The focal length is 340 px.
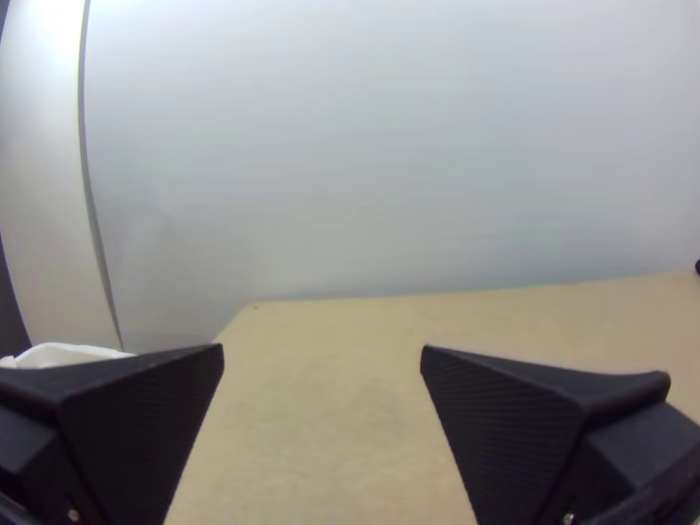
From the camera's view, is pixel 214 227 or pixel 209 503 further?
pixel 214 227

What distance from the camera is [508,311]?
0.406 meters

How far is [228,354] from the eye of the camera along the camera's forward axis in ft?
1.197

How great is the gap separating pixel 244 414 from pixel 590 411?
28.1cm

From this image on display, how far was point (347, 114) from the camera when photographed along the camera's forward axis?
0.522 m

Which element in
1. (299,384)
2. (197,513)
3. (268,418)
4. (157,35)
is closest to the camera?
(197,513)

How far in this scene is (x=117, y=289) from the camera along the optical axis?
646mm

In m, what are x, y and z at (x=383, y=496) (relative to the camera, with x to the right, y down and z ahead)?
(0.025, 0.151, 0.179)

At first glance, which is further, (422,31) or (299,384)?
(422,31)

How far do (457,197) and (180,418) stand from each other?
560 millimetres

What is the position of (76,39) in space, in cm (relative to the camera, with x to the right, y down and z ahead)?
(-62.7, -54.2, 45.3)

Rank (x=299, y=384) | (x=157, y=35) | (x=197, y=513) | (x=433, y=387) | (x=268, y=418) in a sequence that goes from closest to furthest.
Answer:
(x=433, y=387), (x=197, y=513), (x=268, y=418), (x=299, y=384), (x=157, y=35)

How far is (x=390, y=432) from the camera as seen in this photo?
0.237 meters

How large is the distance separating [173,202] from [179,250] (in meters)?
0.097

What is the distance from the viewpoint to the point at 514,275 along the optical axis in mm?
590

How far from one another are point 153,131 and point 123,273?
0.325m

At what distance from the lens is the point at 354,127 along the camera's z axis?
0.529m

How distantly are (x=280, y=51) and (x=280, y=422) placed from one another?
21.89 inches

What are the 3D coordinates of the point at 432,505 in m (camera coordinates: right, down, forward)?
(0.056, 0.151, 0.167)

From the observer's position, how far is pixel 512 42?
1.527ft

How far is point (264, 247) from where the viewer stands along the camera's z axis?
0.595 m

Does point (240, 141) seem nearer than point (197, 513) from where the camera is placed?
No

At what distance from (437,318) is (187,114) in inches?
21.51
